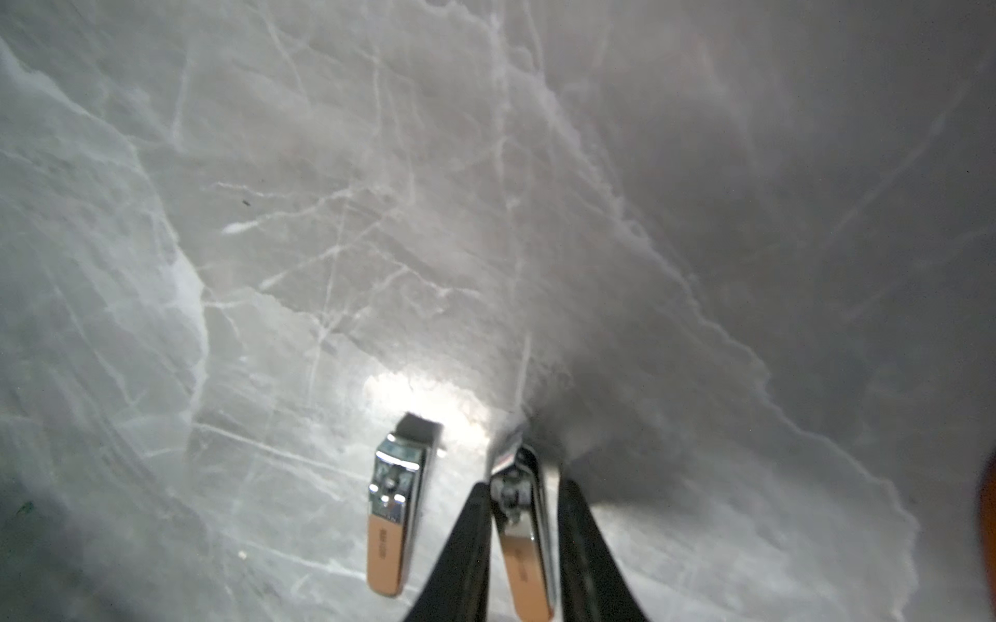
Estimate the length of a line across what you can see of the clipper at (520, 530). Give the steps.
True span ≈ 1.3 cm
Opposite edges: (498, 533), (548, 527)
Span in pixels = sqrt((548 - 498)^2 + (533 - 527)^2) = 50 px
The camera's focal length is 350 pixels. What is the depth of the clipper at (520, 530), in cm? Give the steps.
Depth = focal length * true span / span in pixels = 350 * 1.3 / 50 = 9.1 cm
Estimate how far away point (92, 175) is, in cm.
9.3
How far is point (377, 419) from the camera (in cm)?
9.8
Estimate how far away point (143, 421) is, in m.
0.111
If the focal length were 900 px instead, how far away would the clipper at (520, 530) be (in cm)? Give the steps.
Depth = focal length * true span / span in pixels = 900 * 1.3 / 50 = 23.4 cm
